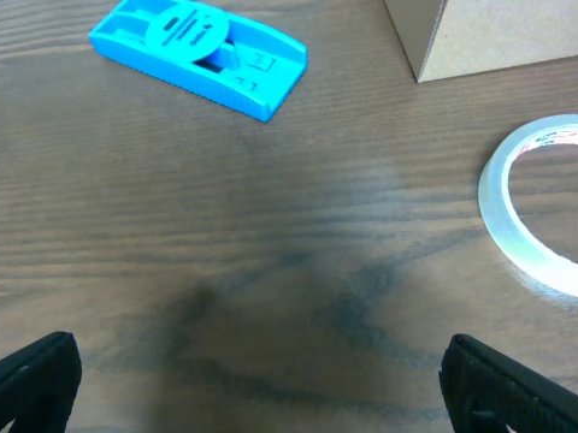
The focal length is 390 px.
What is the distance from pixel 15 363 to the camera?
0.233 ft

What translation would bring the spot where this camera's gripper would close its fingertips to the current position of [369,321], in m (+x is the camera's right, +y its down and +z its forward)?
(0.045, 0.015, 0.088)

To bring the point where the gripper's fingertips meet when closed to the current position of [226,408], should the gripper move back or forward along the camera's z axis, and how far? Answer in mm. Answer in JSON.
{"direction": "forward", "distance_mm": 74}

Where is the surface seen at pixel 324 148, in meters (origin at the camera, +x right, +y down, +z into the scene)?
(0.019, -0.038, 0.223)

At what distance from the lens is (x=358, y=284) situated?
190 mm

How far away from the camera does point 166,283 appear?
0.19 meters

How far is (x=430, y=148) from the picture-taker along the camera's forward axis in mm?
220

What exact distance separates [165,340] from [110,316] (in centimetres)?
3.2

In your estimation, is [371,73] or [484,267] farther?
[371,73]

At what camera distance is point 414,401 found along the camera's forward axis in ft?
0.55

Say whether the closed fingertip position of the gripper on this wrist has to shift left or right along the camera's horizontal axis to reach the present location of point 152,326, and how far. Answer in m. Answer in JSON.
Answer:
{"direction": "left", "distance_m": 0.058}

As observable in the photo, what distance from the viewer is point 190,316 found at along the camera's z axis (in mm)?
187

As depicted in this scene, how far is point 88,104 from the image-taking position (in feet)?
0.81

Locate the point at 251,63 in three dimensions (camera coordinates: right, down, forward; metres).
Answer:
(-0.024, -0.095, 0.241)

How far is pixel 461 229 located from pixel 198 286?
0.13 meters

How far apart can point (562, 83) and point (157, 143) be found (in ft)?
0.78

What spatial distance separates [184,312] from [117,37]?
181 millimetres

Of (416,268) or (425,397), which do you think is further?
(416,268)

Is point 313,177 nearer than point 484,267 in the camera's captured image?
No

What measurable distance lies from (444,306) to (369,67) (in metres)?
0.15

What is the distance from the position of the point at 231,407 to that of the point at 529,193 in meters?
0.18

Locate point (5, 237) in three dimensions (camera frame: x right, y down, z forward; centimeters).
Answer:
(-16.2, 1.2, 20.9)

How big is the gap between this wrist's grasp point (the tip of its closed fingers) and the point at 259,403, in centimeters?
8.9

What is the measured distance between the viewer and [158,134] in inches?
9.21

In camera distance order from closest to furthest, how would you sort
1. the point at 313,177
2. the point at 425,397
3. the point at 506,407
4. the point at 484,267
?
the point at 506,407, the point at 425,397, the point at 484,267, the point at 313,177

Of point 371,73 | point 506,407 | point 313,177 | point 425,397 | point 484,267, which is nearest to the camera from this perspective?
point 506,407

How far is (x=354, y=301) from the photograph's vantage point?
187mm
